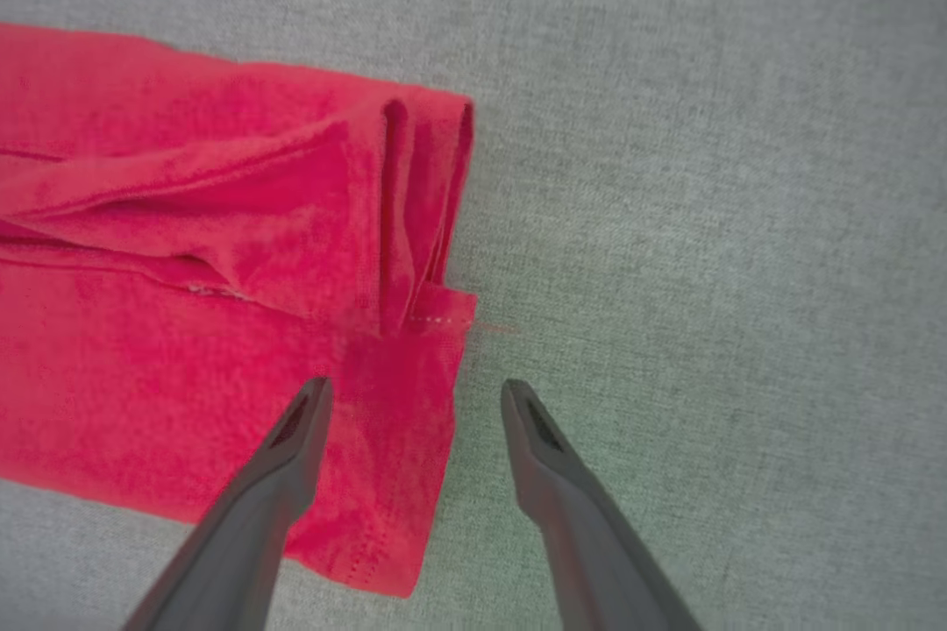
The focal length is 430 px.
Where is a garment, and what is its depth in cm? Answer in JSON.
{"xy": [152, 216], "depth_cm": 11.3}
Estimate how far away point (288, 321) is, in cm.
11.9
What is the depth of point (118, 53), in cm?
11.8
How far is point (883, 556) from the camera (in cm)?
11.9
